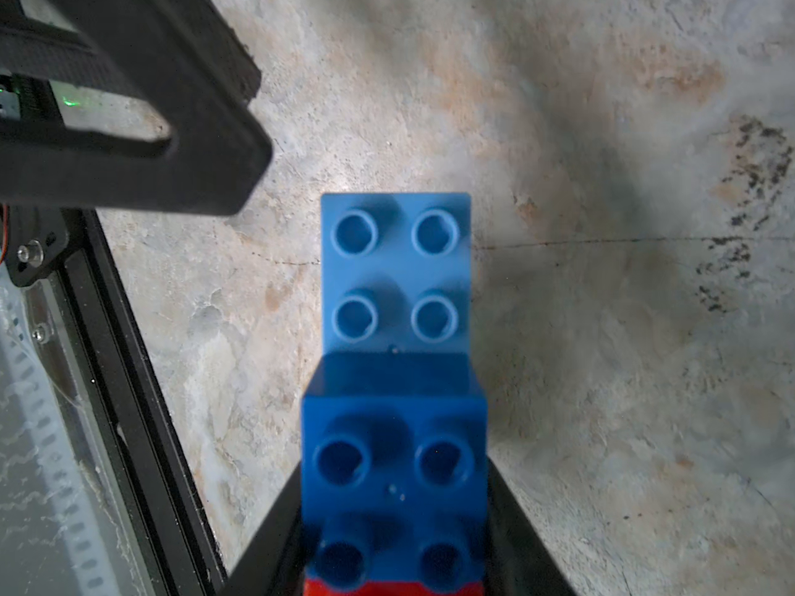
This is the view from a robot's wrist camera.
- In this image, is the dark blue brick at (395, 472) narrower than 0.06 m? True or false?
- True.
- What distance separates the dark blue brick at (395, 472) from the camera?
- Approximately 0.072 m.
